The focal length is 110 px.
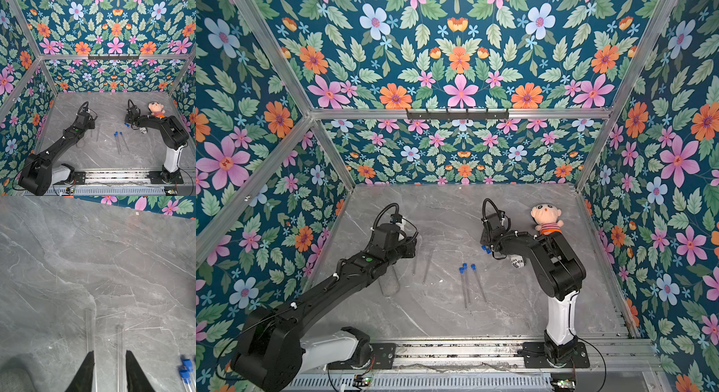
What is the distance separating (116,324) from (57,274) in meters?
0.17

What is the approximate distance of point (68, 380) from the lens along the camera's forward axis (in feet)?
0.64

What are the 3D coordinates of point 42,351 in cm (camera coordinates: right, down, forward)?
(-9.6, 9.5, 20.8)

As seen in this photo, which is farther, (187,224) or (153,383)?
(187,224)

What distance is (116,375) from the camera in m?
0.20

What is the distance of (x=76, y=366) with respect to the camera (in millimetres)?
203

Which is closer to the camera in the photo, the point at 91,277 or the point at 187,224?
the point at 91,277

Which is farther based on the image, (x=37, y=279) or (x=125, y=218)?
(x=125, y=218)

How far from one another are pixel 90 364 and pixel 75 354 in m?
0.15

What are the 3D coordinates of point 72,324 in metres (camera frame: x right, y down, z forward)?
(-0.049, 0.057, 0.227)

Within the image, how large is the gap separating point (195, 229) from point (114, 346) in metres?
0.51

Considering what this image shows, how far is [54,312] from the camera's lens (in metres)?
0.23

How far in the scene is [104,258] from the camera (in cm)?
29.0

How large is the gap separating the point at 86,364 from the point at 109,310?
0.17 meters

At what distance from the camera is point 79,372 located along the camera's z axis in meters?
0.07

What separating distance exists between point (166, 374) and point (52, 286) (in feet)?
0.96

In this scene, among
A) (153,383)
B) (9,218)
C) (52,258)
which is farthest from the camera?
(9,218)

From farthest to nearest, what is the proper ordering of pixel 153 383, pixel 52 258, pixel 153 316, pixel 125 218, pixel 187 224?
pixel 187 224, pixel 125 218, pixel 52 258, pixel 153 316, pixel 153 383

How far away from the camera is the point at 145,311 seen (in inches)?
9.77

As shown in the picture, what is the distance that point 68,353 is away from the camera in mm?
209

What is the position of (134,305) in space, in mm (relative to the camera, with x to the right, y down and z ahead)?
(87, 26, 251)

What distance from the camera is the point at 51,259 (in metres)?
0.27

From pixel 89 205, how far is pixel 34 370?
1.391ft
